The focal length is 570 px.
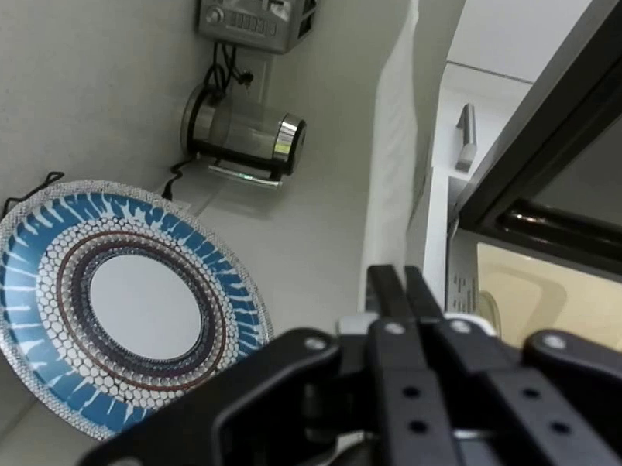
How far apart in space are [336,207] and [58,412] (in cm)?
84.1

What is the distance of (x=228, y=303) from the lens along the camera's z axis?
2.891ft

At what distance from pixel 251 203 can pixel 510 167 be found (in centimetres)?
82.7

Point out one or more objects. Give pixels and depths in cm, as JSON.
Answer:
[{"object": "plate", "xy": [49, 308], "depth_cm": 66.9}, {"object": "toaster", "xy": [255, 4], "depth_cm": 105.4}, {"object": "kettle", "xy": [243, 131], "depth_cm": 121.0}]

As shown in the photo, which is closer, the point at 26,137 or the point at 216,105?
the point at 26,137

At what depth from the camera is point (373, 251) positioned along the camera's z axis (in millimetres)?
170

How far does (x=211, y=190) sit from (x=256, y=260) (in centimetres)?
23.9

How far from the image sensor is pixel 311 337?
0.394 ft

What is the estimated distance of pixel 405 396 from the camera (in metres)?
0.096

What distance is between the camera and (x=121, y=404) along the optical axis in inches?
25.80

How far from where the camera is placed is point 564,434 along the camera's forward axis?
0.288 ft

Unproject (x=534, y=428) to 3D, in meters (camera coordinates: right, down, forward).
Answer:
(0.034, 0.030, 0.089)

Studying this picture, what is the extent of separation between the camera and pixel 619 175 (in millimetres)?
492

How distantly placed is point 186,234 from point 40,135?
0.272m

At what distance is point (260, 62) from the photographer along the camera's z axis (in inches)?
54.65

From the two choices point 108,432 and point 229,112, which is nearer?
point 108,432

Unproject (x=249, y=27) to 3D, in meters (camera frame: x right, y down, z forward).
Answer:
(-0.119, -0.391, 1.078)

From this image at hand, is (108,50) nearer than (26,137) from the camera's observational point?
No
